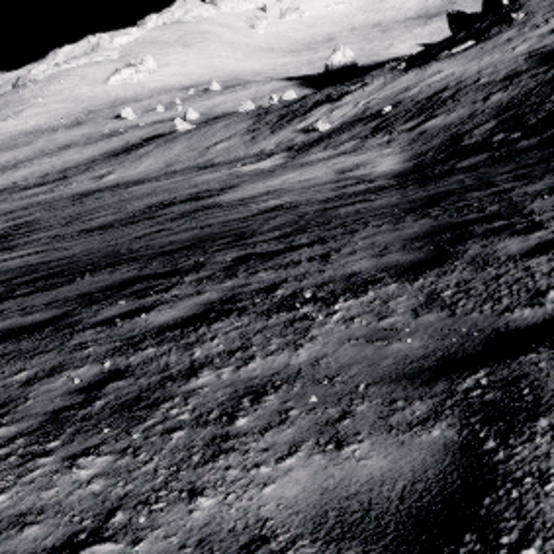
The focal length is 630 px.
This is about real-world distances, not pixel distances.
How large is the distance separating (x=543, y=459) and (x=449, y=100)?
31659 millimetres

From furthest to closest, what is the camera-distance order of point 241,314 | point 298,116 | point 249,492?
point 298,116 > point 241,314 > point 249,492

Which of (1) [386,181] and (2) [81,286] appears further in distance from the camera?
(1) [386,181]

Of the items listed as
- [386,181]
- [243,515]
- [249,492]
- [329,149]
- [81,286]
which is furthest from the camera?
[329,149]

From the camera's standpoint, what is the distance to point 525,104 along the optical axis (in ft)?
81.5

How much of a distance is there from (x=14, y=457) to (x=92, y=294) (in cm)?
473

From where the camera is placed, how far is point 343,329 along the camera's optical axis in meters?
4.54

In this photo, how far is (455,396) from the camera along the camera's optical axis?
9.90ft

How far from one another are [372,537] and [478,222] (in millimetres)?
5901

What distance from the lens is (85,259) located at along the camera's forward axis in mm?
12458

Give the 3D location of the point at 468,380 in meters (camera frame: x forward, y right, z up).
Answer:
(3.16, 1.01, -0.54)

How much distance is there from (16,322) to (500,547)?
668cm

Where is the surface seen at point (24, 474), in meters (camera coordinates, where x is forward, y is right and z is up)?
(3.33, -1.30, -1.05)

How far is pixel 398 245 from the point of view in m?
7.12

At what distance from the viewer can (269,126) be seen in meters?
45.1

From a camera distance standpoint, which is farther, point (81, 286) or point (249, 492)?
point (81, 286)

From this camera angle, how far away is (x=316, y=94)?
48.7 m

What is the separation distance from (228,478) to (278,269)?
459 cm

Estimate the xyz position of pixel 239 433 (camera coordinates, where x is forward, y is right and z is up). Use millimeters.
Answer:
(3199, -189, -815)

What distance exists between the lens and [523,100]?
25.7 meters

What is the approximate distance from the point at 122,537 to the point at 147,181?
3489 cm

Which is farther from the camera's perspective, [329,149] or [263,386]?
[329,149]

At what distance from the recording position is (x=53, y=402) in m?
4.39
